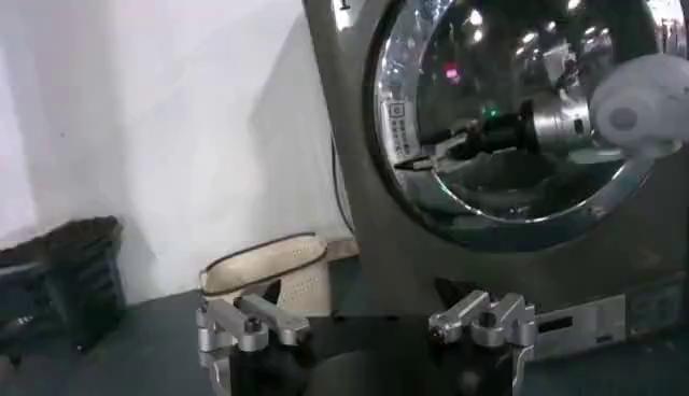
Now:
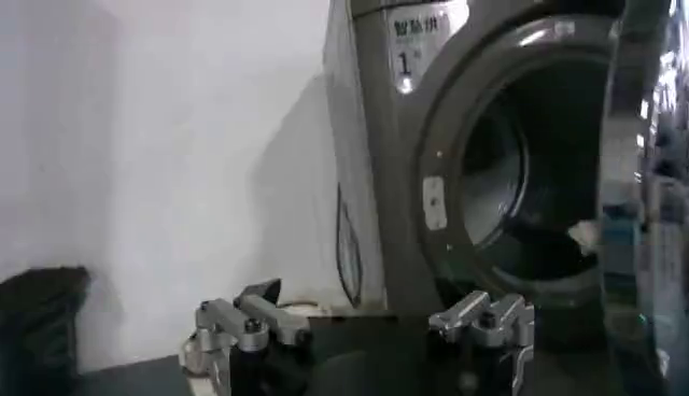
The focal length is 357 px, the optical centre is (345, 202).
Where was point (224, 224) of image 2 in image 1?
[229, 170]
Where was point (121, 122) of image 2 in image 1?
[123, 81]
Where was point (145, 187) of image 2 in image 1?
[154, 142]
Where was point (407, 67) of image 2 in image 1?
[346, 2]
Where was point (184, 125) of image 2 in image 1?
[181, 79]
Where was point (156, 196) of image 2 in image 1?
[165, 149]
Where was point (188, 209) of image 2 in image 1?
[196, 159]
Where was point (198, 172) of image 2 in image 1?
[200, 124]
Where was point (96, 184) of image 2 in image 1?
[111, 142]
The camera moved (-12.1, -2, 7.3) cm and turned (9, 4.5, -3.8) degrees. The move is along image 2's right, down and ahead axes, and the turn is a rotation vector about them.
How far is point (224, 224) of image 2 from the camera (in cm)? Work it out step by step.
In image 1: (229, 170)
Lens distortion: small
Without the rotation = (229, 170) rotated by (-9, -4.5, 3.8) degrees = (198, 217)
Disparity in x = 198 - 224 = -26 px
Pixels from centre = 198 - 345 = -147 px
Depth = (focal length · move right - pixels from centre · move ahead) / disparity = (357 · (-12.1) - (-147) · 7.3) / (-26) = (-4319.7 - (-1073.1)) / (-26) = -3246.6 / (-26) = 124.9 cm
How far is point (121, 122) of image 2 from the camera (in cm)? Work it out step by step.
In image 1: (123, 81)
Lens distortion: small
Without the rotation = (123, 81) rotated by (-9, -4.5, 3.8) degrees = (100, 121)
Disparity in x = 100 - 121 = -21 px
Pixels from centre = 100 - 345 = -245 px
Depth = (focal length · move right - pixels from centre · move ahead) / disparity = (357 · (-12.1) - (-245) · 7.3) / (-21) = (-4319.7 - (-1788.5)) / (-21) = -2531.2 / (-21) = 120.5 cm
